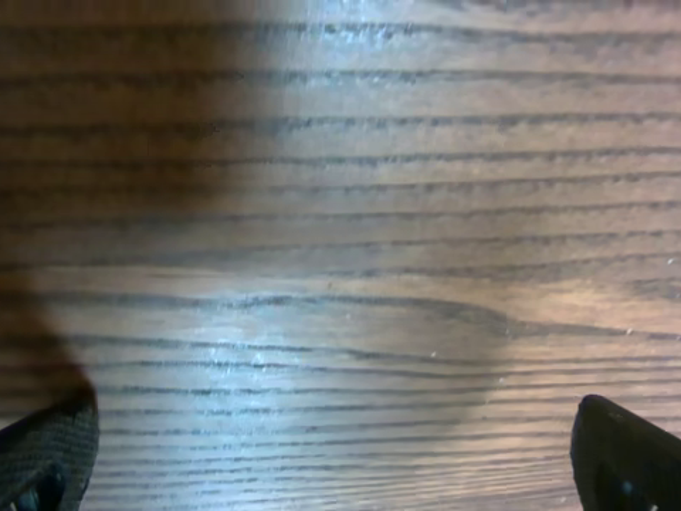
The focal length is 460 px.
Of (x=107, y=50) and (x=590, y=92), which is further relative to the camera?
(x=590, y=92)

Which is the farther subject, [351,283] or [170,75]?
[351,283]

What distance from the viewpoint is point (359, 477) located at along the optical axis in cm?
12.4

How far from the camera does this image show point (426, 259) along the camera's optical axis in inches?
3.97

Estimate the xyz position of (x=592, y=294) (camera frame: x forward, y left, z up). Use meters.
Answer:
(0.118, -0.064, -0.010)

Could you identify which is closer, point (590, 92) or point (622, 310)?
point (590, 92)

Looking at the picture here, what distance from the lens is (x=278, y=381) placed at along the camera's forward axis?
0.342 feet

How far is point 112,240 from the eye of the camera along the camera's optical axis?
0.082 metres

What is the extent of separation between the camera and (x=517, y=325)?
11.6 cm

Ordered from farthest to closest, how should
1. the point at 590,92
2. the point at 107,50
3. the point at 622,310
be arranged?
the point at 622,310 → the point at 590,92 → the point at 107,50

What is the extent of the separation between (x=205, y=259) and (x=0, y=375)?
0.046 m

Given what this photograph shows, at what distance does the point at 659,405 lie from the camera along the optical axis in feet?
0.474

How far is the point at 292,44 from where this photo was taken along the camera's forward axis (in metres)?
0.077

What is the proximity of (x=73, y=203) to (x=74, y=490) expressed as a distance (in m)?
0.054

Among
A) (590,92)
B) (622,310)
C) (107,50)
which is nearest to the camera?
(107,50)

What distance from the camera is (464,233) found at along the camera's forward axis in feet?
0.330

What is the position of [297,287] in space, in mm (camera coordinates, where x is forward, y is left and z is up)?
(96, 9, -7)

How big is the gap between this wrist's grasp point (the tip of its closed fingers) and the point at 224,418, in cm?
2.5

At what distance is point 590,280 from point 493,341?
0.094 feet

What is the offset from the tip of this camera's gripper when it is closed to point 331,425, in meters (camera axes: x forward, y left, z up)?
(0.018, -0.002, -0.008)

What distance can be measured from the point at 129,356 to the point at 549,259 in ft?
0.314

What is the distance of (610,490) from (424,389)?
0.142ft

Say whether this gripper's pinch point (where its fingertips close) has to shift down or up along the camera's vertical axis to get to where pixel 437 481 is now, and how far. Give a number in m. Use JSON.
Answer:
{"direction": "down", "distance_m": 0.031}

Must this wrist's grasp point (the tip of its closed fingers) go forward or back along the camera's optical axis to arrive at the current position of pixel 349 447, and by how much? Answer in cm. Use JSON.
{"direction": "forward", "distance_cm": 2.3}

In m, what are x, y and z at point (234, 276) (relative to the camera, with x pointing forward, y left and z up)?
(0.091, 0.021, -0.004)

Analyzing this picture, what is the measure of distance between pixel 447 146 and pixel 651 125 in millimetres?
48

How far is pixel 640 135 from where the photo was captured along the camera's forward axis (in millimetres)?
102
